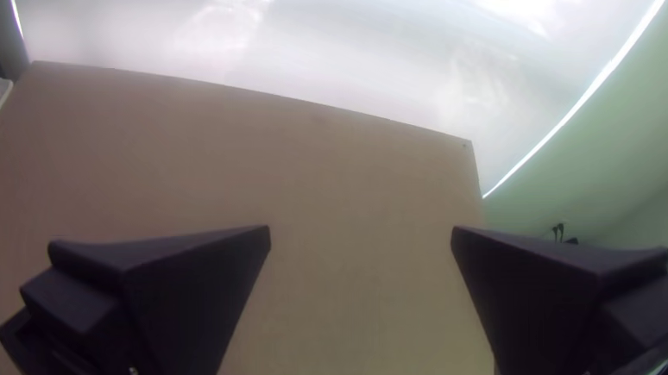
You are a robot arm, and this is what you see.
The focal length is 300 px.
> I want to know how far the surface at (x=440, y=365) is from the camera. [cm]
33.6 centimeters
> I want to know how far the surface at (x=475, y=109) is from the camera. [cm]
63.2 centimeters
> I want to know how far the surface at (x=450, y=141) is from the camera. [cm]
53.7 centimeters
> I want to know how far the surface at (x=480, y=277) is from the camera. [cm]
8.2 centimeters
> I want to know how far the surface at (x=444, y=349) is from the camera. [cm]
34.8 centimeters
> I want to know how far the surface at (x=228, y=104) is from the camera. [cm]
48.9 centimeters
